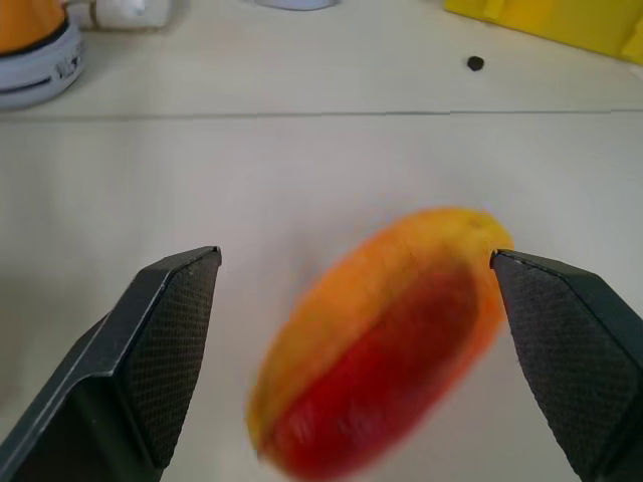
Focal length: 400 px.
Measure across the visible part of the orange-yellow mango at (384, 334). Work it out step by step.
Physical size: about 9.7 cm
Opposite edges: (265, 456), (497, 220)
Apparent size = sqrt((497 - 265)^2 + (456 - 220)^2) = 331 px
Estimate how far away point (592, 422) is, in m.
0.064
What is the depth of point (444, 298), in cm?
10.6
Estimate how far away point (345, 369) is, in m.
0.096
